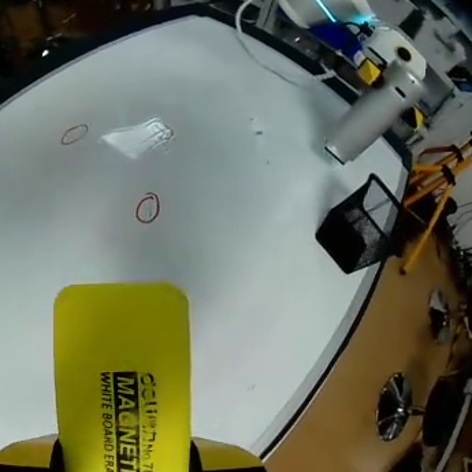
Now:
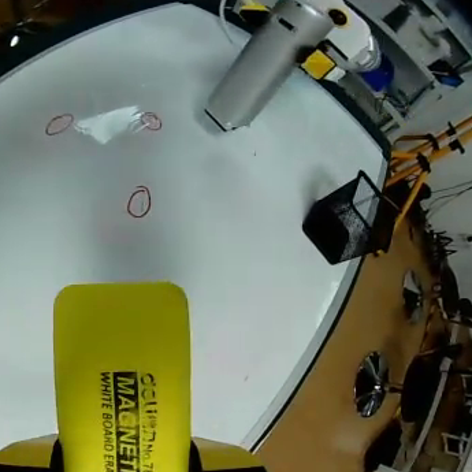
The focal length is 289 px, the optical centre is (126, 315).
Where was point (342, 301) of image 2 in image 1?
[358, 311]
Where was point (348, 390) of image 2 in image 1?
[369, 411]
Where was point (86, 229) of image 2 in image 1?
[99, 234]
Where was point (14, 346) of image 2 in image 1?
[24, 344]
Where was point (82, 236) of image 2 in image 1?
[95, 240]
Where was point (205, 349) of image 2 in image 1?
[213, 356]
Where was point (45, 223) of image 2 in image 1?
[60, 228]
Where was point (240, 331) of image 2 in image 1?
[249, 339]
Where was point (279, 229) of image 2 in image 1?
[292, 239]
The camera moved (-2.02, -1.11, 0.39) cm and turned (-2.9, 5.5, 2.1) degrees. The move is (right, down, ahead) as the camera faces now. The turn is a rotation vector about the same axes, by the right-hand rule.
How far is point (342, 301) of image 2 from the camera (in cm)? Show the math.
In image 1: (358, 311)
Lens distortion: too large to triangulate
Depth ~ 31.4 cm
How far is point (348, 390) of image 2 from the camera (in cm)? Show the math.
In image 1: (369, 411)
Lens distortion: too large to triangulate
Depth ~ 115.1 cm
